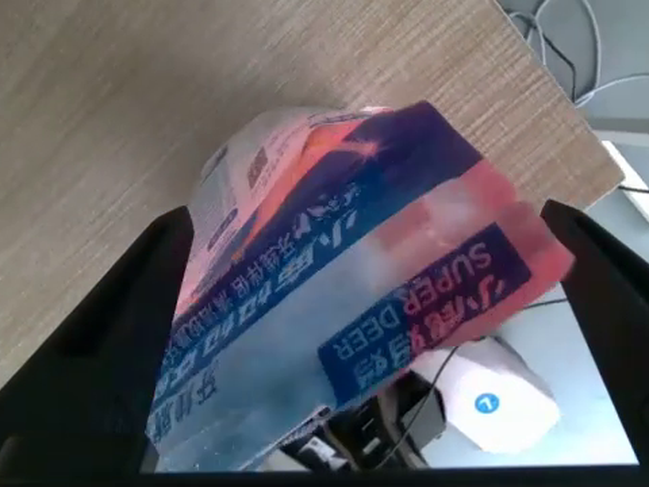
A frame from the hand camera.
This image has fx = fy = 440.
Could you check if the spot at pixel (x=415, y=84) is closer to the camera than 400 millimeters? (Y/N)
Y.
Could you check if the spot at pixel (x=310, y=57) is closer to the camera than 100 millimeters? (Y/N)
N.
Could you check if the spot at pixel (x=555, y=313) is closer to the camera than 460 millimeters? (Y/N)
N.
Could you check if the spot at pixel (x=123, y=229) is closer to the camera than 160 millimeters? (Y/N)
N.
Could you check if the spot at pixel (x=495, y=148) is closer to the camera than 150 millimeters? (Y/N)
N.
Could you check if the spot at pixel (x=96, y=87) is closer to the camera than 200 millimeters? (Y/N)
N.
